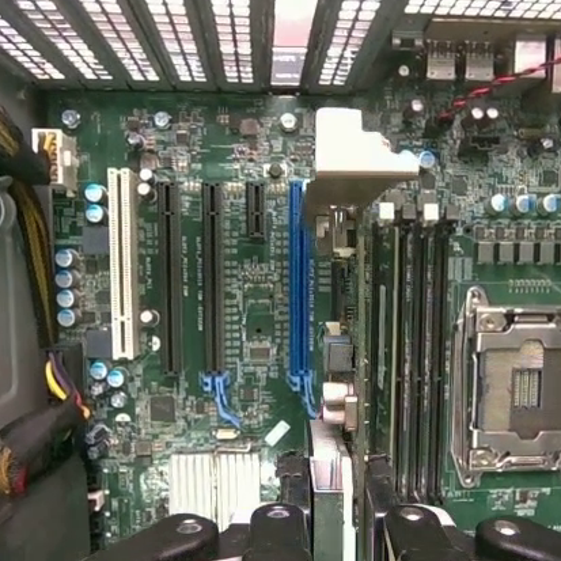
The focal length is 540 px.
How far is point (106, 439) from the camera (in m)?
0.256
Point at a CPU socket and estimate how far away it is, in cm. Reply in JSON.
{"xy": [523, 362], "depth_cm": 26.5}
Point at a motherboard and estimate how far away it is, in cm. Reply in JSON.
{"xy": [444, 300], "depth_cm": 25.9}
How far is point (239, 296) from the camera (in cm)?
25.5
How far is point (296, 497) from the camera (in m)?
0.125
